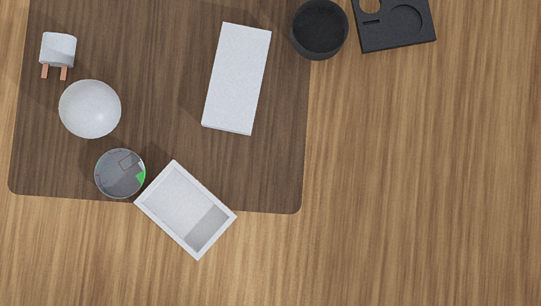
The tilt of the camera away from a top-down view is 6°.
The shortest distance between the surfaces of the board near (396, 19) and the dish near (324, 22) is 1.5 cm.
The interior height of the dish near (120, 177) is 1.1 cm.
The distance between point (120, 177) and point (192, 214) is 9.5 cm.
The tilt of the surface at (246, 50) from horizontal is 0°.
